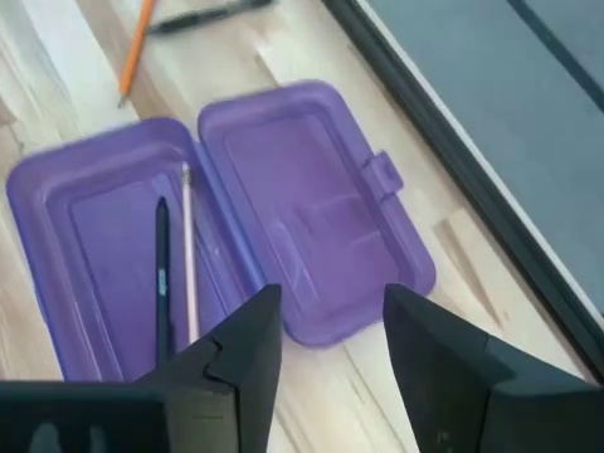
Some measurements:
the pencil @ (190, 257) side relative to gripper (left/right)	Left.
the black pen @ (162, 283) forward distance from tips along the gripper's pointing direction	18.0 cm.
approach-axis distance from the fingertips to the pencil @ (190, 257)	19.8 cm.
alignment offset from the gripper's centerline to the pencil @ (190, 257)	9.3 cm to the left and 7.8 cm down.
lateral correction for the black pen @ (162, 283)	Left.
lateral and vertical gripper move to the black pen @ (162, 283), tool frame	11.1 cm to the left and 9.2 cm down.
